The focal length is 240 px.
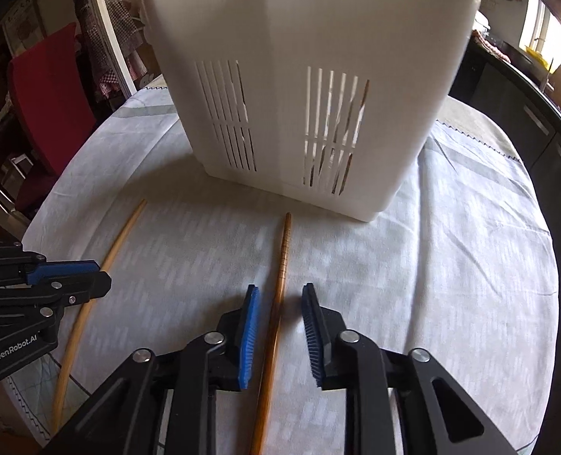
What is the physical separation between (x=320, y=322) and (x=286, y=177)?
89 mm

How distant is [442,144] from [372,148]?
0.565 feet

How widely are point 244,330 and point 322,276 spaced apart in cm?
6.8

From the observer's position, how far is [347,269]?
5.40 inches

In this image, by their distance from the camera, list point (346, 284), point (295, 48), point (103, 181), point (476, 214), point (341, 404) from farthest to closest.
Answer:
point (103, 181) > point (476, 214) > point (346, 284) > point (341, 404) > point (295, 48)

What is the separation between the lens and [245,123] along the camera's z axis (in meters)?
0.114

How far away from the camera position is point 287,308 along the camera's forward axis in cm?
12.7

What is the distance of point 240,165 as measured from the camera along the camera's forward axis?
0.148 m

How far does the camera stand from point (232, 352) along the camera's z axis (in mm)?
70

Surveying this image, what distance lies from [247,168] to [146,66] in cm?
109.1

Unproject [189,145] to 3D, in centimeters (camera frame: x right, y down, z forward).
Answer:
(-8.4, -7.7, 20.0)

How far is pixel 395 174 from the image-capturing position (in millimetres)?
106

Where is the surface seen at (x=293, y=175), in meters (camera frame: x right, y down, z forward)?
(0.008, -0.031, 0.139)

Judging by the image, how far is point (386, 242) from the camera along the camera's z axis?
145 mm

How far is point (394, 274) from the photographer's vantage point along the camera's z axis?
0.134m

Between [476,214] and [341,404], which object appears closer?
[341,404]

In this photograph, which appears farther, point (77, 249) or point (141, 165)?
point (141, 165)

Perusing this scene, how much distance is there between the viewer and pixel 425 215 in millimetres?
155

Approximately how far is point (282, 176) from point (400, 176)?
7.0 centimetres

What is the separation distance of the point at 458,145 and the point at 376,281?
20.2 cm

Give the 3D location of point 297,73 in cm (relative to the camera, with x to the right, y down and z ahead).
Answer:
(0.7, -6.1, 7.9)

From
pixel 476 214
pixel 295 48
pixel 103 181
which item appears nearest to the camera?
pixel 295 48

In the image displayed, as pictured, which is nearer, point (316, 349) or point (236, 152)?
point (316, 349)
